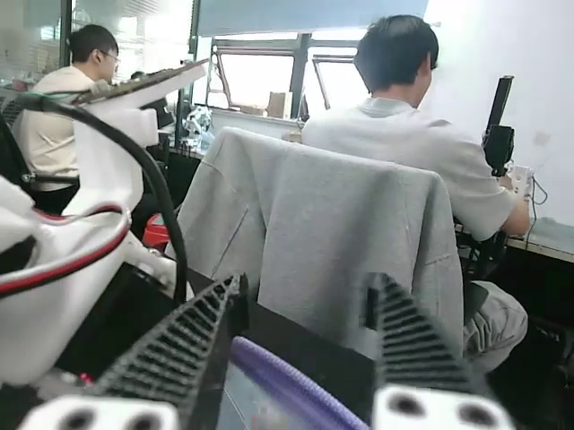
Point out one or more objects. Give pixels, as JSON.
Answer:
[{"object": "purple pouch", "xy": [279, 381]}]

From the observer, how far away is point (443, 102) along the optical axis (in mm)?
1903

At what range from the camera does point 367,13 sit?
2.23 meters

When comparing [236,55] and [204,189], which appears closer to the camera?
[204,189]

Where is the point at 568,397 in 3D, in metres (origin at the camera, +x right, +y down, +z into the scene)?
(0.944, 0.612, 1.328)

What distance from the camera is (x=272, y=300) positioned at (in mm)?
779

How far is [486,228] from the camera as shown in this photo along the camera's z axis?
2.815 ft

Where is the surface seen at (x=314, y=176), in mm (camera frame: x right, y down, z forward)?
(59, -62, 725)

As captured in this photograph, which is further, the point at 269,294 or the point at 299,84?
the point at 299,84

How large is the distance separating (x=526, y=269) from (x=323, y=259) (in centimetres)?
96.1

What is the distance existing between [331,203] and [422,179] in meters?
0.15

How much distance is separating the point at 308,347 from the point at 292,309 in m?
0.31

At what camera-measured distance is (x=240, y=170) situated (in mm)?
822

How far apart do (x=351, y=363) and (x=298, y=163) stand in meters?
0.40

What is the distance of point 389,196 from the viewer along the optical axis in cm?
66.5

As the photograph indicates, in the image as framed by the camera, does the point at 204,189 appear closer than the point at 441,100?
Yes

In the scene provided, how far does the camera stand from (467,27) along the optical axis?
5.985ft

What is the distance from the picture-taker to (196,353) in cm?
9.4
